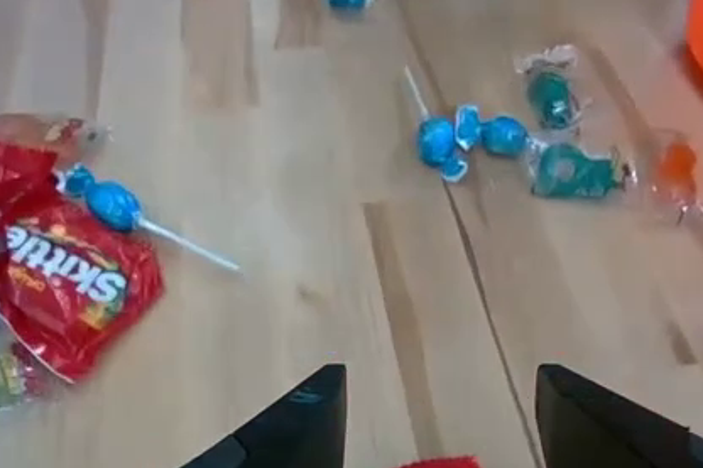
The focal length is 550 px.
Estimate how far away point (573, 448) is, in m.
0.090
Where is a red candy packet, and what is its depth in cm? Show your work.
Position in the image: (73, 277)
Edges: (1, 215), (124, 330)
Span in pixels = √((124 − 1)² + (330 − 215)²) = 168 px
True span ≈ 7.2 cm
Distance = focal length × true span ÷ span in pixels = 550 × 7.2 ÷ 168 = 23.6 cm
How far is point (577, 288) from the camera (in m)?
0.257
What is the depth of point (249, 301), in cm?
24.0
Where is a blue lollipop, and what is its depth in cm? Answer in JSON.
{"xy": [114, 205], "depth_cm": 24.1}
